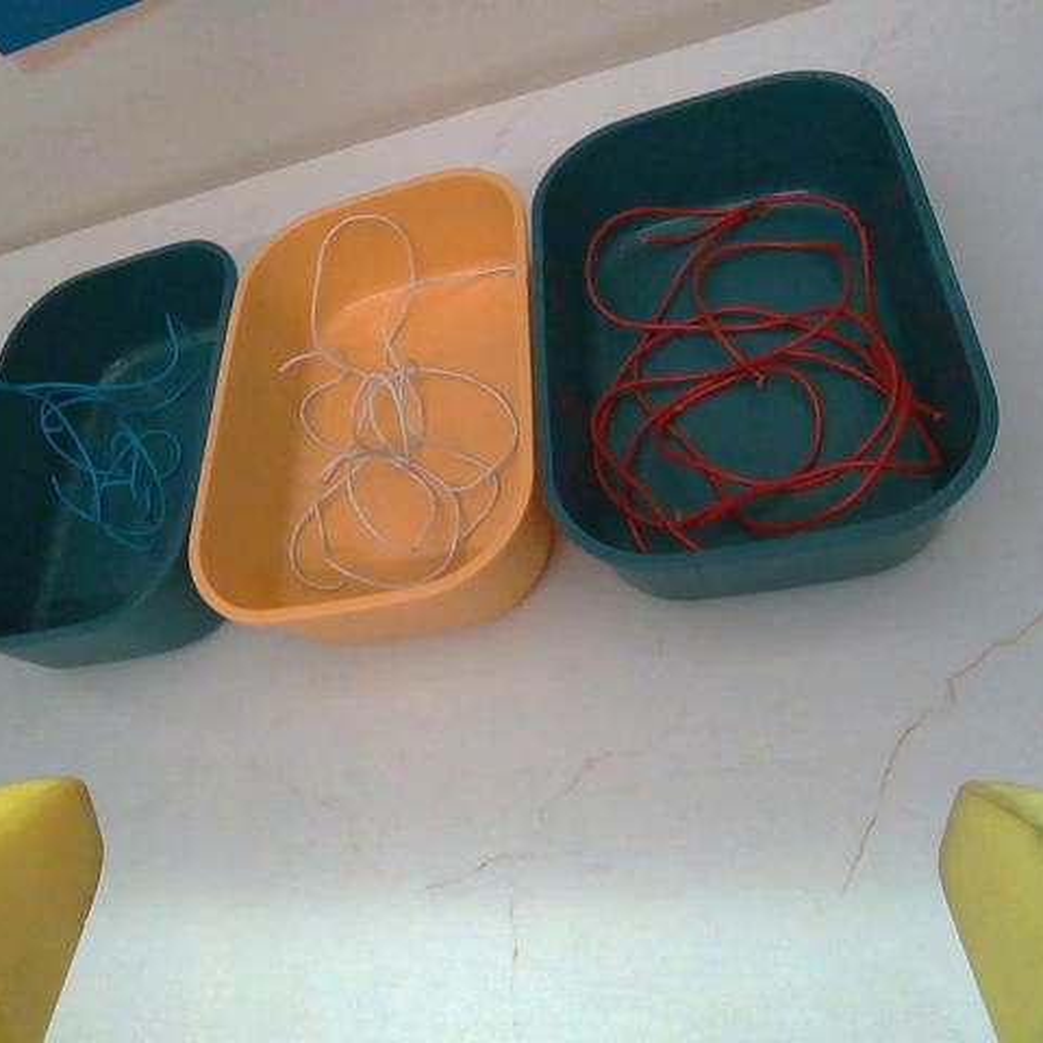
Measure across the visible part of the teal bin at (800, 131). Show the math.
Physical size ≈ 16.4 cm
Edges: (537, 408), (956, 284)
Size in the image = √((956 - 537)² + (408 - 284)²) = 437 px
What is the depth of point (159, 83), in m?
0.571
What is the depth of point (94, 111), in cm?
58.9
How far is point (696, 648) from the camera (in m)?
0.352
